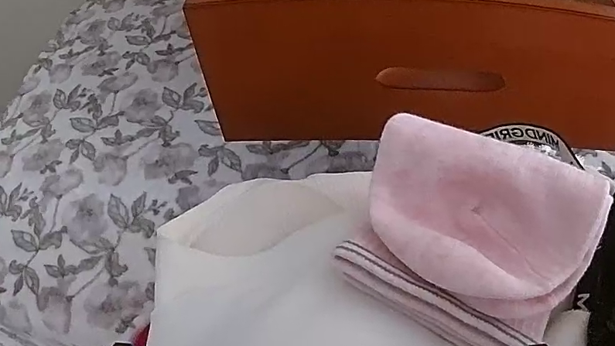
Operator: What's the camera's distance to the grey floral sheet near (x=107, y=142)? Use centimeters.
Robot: 58.3 centimeters.
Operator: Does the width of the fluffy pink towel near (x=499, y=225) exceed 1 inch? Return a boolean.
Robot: True
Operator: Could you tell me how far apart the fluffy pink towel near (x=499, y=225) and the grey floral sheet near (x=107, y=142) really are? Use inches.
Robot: 22.2 inches.
